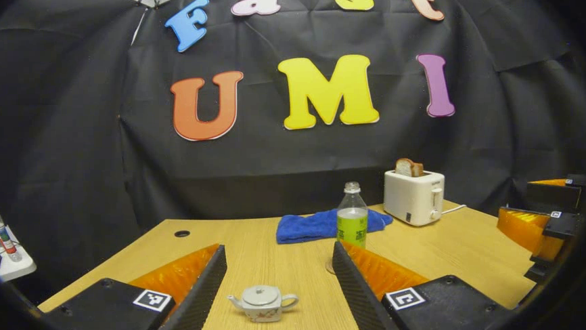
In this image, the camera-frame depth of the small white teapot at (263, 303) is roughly 23 centimetres.
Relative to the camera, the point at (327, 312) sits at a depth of 26 centimetres.
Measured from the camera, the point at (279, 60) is 73 centimetres away.
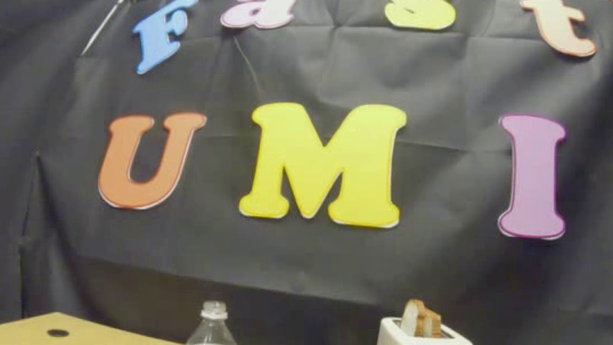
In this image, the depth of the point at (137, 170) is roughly 92 centimetres.
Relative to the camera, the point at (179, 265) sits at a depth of 77 centimetres.
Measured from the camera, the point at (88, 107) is 107 centimetres away.
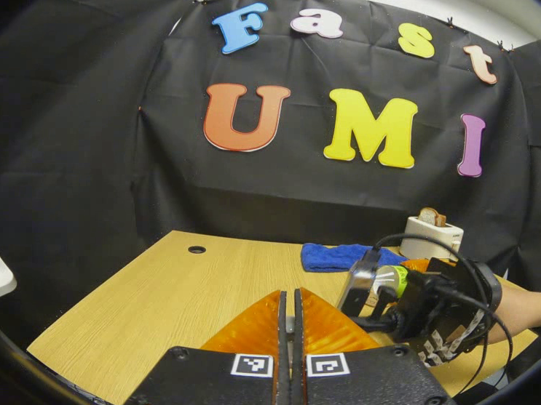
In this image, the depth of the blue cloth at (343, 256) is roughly 63 centimetres.
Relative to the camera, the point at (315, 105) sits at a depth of 75 centimetres.
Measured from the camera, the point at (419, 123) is 70 centimetres away.
